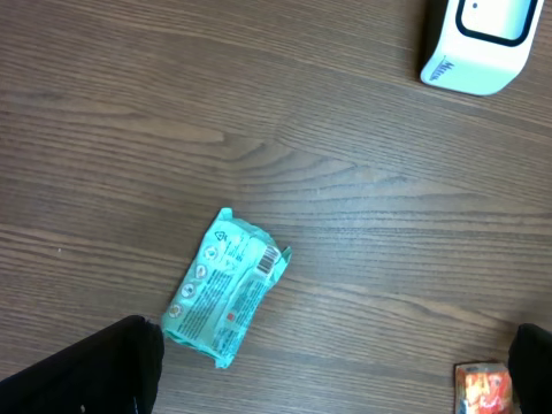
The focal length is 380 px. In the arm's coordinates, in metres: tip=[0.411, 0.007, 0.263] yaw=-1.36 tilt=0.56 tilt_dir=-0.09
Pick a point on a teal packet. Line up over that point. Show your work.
Teal packet: at (240, 262)
Where the gripper would land: (280, 264)
Offset right in the image ≈ -0.035 m
Offset up in the image ≈ 0.001 m
Image right, in the arm's axes = (cos(yaw), sin(yaw)) = (cos(-1.36), sin(-1.36)) = (0.209, -0.978)
Image up, in the arm's axes = (-sin(yaw), cos(yaw)) = (0.978, 0.209)
Move = offset right × image right + offset up × image up = -0.035 × (0.209, -0.978) + 0.001 × (0.978, 0.209) = (-0.006, 0.034) m
Goal = tip + move = (0.411, 0.007) + (-0.006, 0.034) = (0.405, 0.041) m
Distance to move = √((-0.006)² + 0.034²) = 0.035 m
Lined up before moving (within 0.02 m)? 0.035 ≥ 0.02, so no
